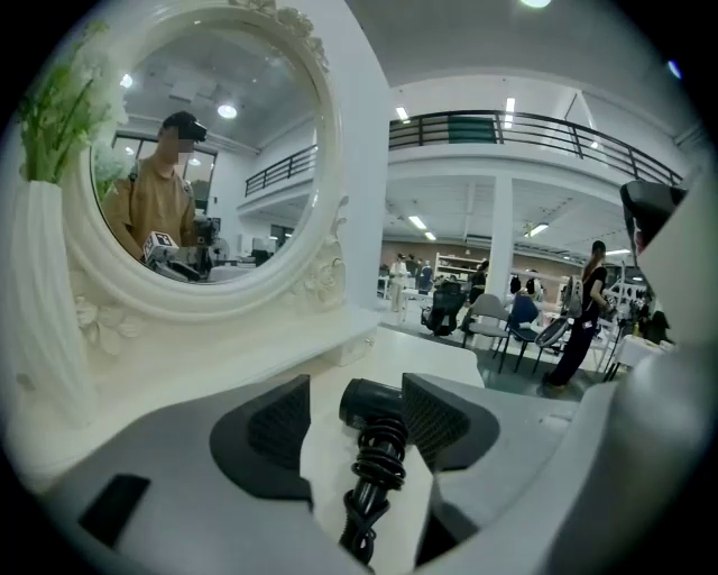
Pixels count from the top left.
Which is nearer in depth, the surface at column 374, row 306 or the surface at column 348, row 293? surface at column 348, row 293
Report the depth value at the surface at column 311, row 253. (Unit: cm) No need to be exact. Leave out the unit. 38
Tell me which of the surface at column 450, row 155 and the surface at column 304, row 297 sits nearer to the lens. surface at column 304, row 297
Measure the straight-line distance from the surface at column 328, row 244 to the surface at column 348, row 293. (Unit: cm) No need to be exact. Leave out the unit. 20
